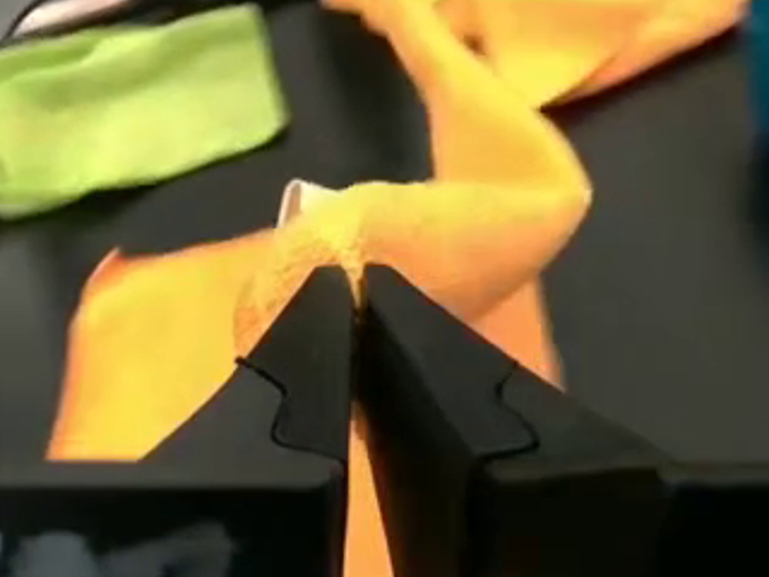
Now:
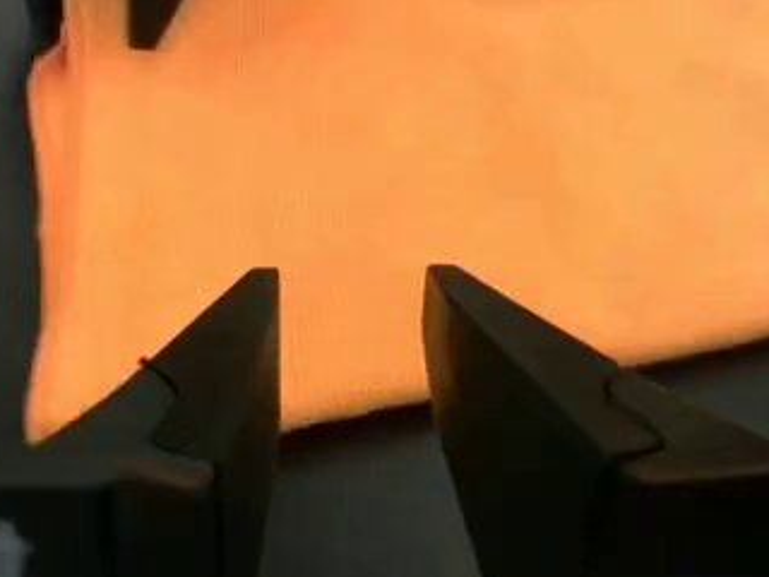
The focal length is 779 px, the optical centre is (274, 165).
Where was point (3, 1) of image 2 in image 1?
out of view
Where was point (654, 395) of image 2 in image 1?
on the gripper
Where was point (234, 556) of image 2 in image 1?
on the gripper
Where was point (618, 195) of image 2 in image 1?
hidden
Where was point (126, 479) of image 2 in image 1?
on the gripper
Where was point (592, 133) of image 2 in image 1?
hidden
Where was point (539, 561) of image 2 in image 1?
on the gripper
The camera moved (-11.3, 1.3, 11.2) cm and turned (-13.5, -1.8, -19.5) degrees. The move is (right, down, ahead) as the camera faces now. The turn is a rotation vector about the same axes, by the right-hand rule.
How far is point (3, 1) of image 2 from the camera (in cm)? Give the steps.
In image 1: out of view, so can't triangulate
Depth by eye ≈ 32.9 cm
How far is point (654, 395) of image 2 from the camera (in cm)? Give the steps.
In image 1: it moves with the camera, so can't triangulate
Depth by eye ≈ 6.8 cm
